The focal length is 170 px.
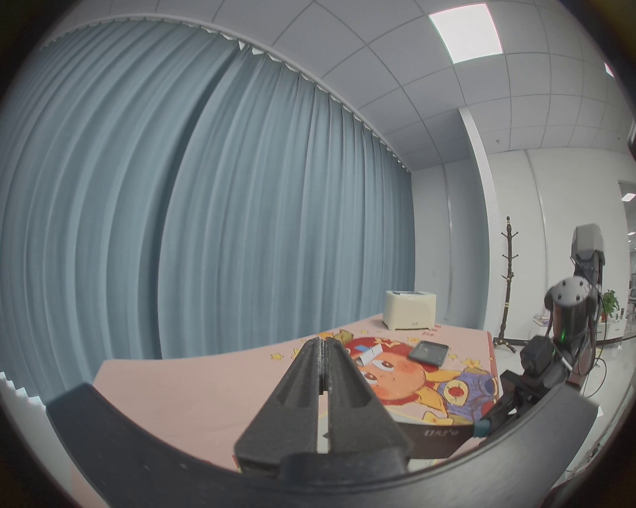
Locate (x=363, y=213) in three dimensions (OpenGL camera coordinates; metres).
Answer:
(0.466, 0.415, -1.734)

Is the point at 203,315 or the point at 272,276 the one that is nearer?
the point at 203,315

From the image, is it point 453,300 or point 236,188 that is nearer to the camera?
point 236,188

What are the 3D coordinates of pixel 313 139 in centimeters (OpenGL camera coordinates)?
(-4.3, 96.9, -130.8)

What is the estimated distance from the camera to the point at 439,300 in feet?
7.962

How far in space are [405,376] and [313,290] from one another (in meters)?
0.961

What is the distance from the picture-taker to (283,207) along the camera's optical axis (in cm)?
110.8

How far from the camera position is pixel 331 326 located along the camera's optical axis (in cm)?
138.5

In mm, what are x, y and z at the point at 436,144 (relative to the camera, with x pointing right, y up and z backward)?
(1798, 1669, -2054)

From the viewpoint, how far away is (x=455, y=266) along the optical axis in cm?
227.8

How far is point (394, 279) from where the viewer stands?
2207 millimetres

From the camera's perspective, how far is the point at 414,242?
2.817 meters

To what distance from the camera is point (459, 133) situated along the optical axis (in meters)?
1.681

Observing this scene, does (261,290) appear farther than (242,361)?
Yes

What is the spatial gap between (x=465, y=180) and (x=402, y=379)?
127.93 inches

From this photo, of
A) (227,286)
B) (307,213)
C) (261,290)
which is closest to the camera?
(227,286)

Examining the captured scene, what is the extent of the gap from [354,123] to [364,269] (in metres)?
1.735

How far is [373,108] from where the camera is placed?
5.405ft

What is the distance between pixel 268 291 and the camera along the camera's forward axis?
1.018m

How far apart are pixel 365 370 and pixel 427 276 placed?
2825 millimetres

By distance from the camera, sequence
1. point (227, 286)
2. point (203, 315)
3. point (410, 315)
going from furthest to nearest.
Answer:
point (227, 286) > point (203, 315) > point (410, 315)

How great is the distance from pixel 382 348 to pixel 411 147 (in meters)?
2.939

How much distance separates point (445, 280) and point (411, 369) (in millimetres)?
2704
